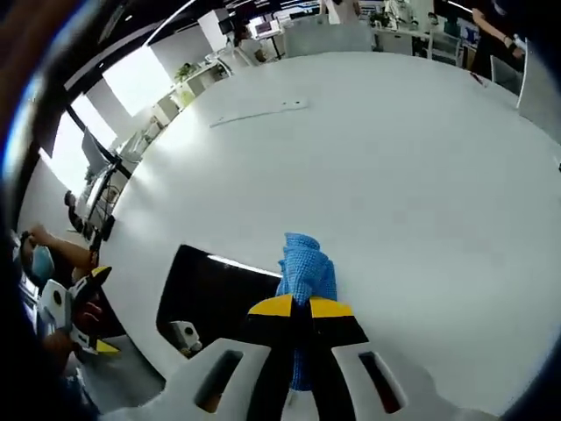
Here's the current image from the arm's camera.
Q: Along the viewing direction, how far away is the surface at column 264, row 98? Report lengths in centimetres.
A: The depth is 44.3 cm.
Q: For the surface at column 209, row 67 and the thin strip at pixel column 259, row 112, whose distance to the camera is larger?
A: The farther one is the surface at column 209, row 67.
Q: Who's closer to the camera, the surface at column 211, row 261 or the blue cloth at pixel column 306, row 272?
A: The blue cloth at pixel column 306, row 272 is closer to the camera.
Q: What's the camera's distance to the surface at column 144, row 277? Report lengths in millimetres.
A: Estimated at 259 mm.
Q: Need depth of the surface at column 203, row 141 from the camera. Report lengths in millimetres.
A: 415 mm.
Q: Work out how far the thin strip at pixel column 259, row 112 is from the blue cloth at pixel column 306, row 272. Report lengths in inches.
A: Best guess: 16.4 in.
